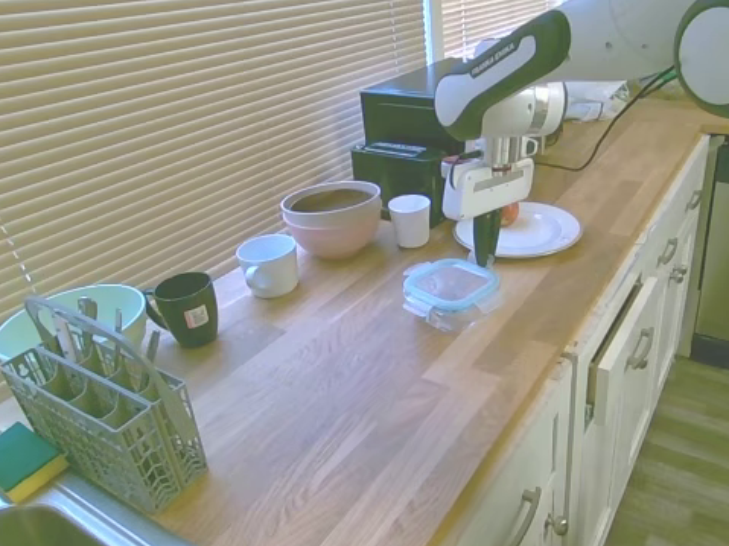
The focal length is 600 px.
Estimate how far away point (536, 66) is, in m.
0.63
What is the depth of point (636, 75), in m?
0.61
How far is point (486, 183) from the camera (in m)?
0.91
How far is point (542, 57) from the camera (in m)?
0.62
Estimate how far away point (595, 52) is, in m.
0.59
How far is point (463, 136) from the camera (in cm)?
76.8
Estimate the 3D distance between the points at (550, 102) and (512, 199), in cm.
22.2
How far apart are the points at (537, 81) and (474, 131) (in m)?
0.13
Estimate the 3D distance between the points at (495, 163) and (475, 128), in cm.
14.0
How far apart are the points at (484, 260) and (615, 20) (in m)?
0.49
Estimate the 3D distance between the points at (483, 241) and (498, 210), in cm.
5.4
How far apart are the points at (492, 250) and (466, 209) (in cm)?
12.3
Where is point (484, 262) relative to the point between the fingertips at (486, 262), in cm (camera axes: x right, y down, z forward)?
-0.3, 0.0, -0.9
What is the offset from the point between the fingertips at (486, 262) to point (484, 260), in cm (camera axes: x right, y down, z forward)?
-0.3, -0.3, -1.1
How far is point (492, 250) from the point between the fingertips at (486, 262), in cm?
2.7
